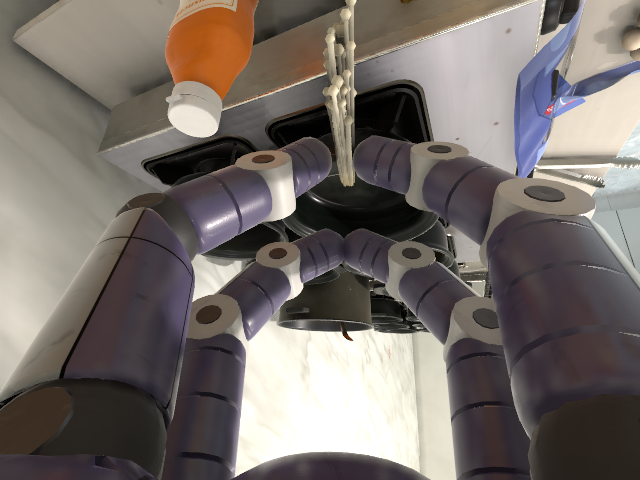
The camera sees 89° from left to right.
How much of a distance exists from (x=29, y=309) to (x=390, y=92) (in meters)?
0.516

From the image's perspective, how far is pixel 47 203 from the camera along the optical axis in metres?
0.456

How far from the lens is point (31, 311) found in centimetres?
42.4

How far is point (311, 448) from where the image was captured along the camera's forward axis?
104.3cm

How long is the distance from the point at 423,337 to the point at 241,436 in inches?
95.62

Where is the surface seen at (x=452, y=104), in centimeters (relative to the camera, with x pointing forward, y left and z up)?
(35.3, -14.3, 14.6)

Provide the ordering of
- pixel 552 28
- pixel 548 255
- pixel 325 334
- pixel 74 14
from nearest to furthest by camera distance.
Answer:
pixel 548 255 → pixel 552 28 → pixel 74 14 → pixel 325 334

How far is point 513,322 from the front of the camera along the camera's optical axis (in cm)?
7.6

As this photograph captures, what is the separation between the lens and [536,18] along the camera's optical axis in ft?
0.870

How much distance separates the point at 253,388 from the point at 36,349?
0.838 metres

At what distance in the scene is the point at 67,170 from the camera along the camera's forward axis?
0.485 meters

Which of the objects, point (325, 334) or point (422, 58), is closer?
point (422, 58)

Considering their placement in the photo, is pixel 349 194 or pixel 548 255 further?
pixel 349 194

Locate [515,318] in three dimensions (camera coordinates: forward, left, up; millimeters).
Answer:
(75, -45, -18)

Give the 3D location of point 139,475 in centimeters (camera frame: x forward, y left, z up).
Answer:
(4.9, 2.7, -3.6)

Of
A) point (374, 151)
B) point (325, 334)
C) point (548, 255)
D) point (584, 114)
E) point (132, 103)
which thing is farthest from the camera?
point (325, 334)

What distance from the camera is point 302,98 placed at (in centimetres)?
35.2

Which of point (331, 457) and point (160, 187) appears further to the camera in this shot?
point (160, 187)

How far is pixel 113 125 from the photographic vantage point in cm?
47.1

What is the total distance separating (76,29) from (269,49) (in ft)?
0.848

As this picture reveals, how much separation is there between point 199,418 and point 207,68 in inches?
10.16

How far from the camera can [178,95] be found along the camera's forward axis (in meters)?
0.249

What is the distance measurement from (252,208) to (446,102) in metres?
0.301
